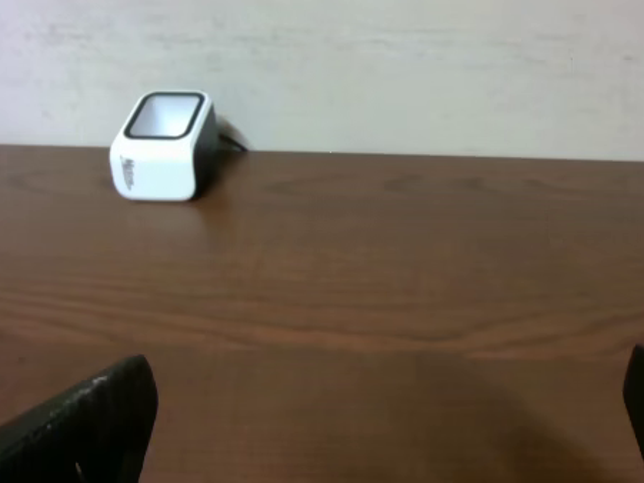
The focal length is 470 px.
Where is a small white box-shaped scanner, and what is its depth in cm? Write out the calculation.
Position in the image: (163, 147)
Endpoints: (112, 146), (216, 146)
Apparent size = 216 - 112 = 104 px
Actual size: about 10.6 cm
Distance from the camera = focal length * actual size / apparent size = 470 * 10.6 / 104 = 47.9 cm
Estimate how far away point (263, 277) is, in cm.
38.8
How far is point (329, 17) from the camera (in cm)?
52.8
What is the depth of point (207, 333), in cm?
33.2
